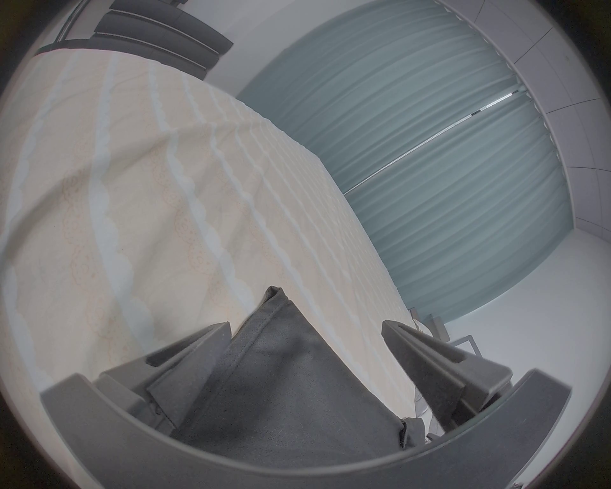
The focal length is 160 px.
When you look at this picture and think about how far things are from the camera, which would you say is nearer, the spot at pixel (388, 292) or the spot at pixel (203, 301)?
The spot at pixel (203, 301), it seems.
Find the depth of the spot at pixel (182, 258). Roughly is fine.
About 98 millimetres.
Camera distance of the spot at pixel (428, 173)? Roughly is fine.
About 1056 millimetres from the camera.
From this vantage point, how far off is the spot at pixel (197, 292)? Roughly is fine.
Roughly 97 millimetres.
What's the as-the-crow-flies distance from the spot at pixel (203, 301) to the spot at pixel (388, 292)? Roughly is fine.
~776 millimetres
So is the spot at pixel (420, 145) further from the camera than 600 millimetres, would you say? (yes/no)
Yes
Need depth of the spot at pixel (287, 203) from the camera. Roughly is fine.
Estimated at 278 millimetres.
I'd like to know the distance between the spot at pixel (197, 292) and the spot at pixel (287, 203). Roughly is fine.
My estimate is 212 millimetres.
